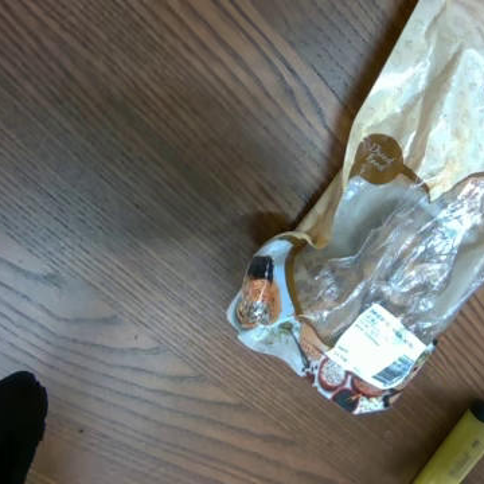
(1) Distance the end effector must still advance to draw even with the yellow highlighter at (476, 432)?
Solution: 12.8 centimeters
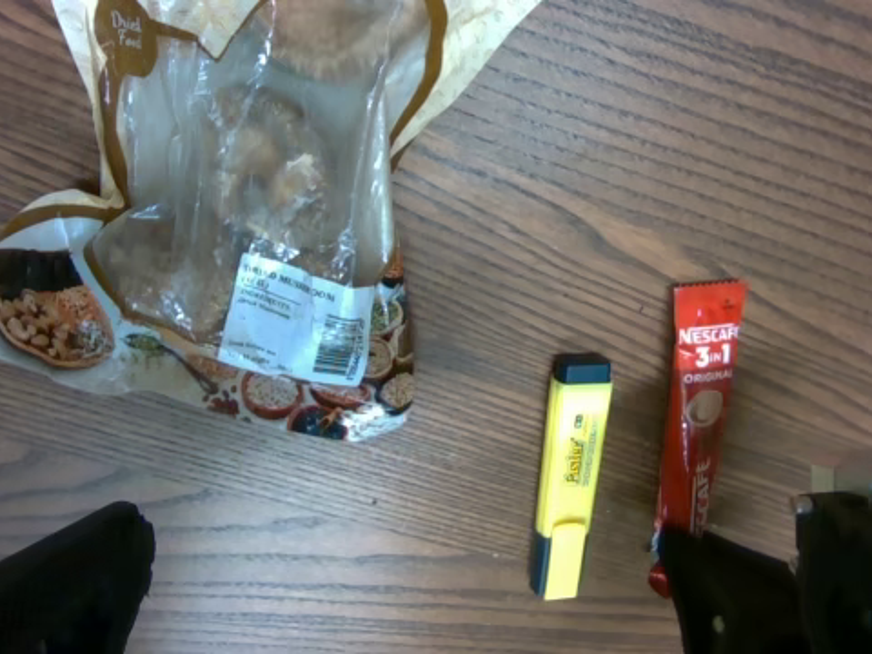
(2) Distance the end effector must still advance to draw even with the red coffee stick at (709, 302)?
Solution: 15.6 centimeters
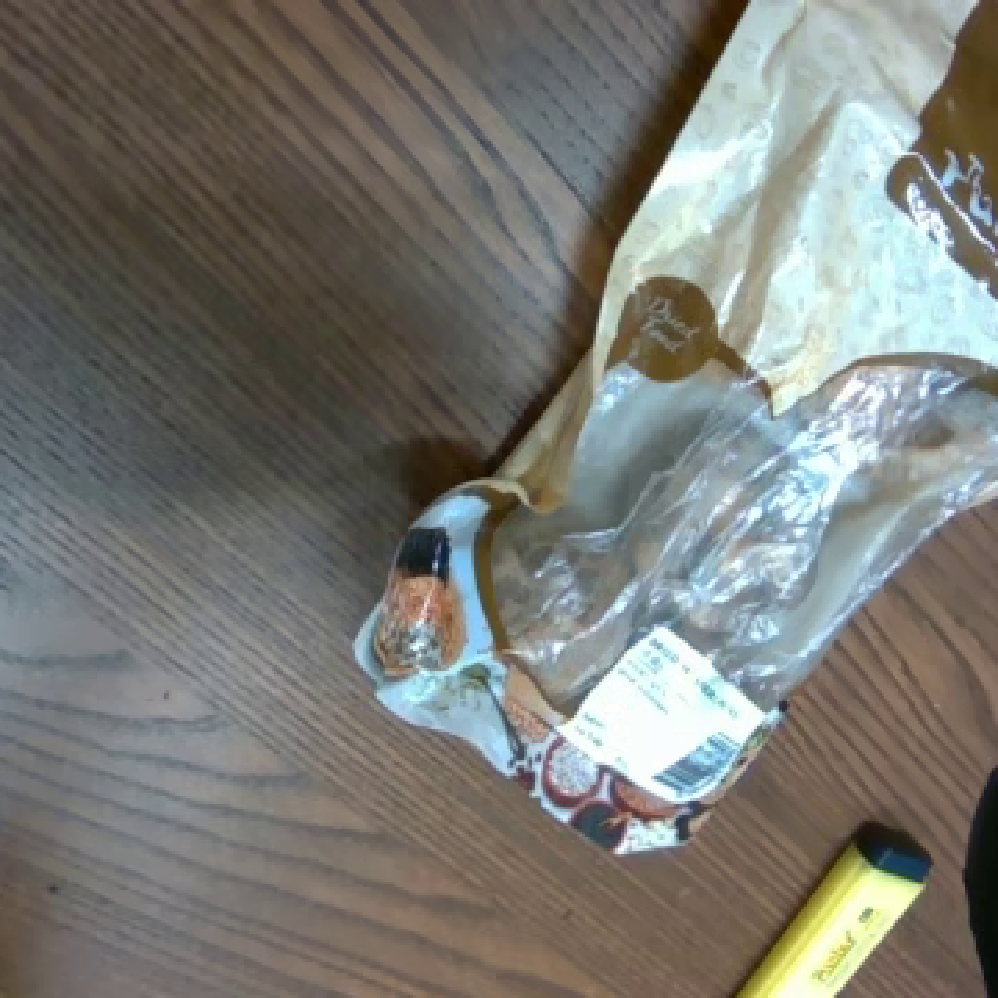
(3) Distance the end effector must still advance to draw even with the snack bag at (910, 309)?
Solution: 12.1 centimeters
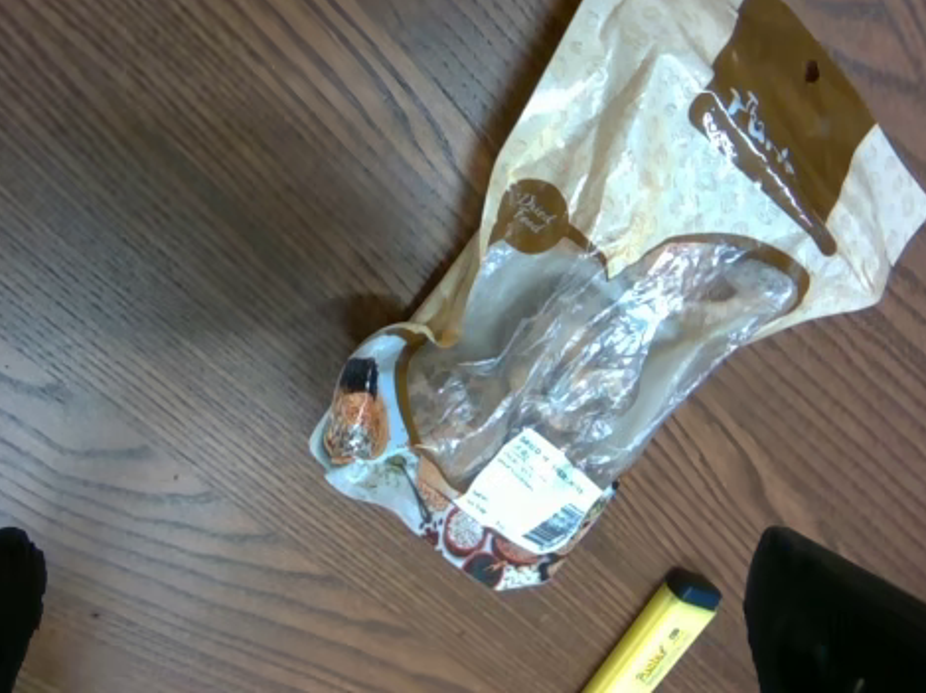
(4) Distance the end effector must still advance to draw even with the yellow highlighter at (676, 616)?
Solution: 12.8 centimeters
